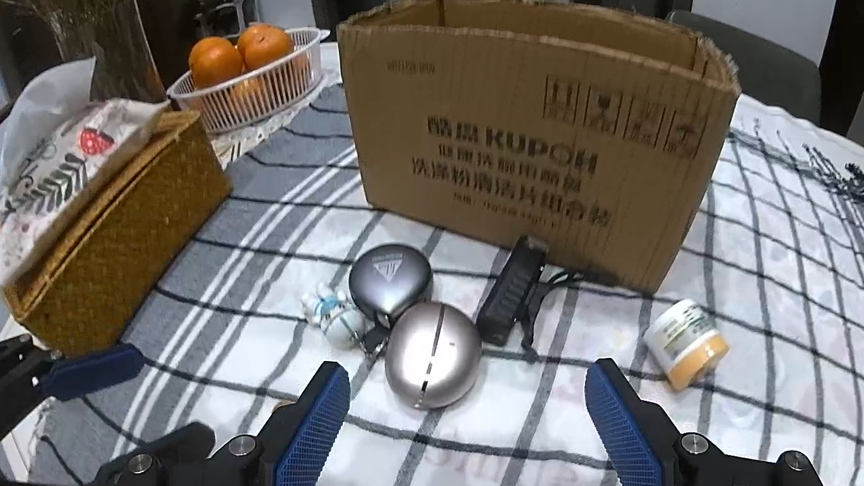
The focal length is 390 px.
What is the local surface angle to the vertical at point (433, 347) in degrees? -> around 85 deg
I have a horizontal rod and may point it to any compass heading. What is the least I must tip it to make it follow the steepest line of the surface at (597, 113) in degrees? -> around 89 deg
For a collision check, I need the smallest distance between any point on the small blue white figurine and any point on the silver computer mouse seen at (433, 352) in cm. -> around 2.4 cm
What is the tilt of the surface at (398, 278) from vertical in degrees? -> around 80 deg
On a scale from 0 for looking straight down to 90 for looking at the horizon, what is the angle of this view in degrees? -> around 44 deg
